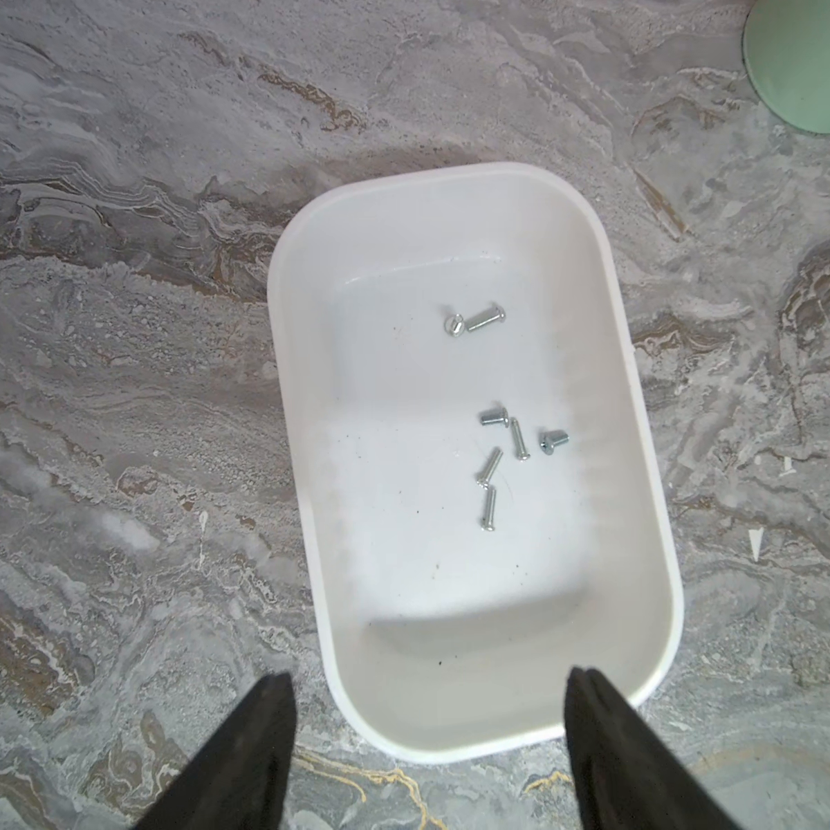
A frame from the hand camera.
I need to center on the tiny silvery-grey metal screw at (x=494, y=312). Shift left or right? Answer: Right
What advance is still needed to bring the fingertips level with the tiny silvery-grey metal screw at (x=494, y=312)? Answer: 21.1 cm
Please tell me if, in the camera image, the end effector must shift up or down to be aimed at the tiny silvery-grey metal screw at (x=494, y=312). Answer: Up
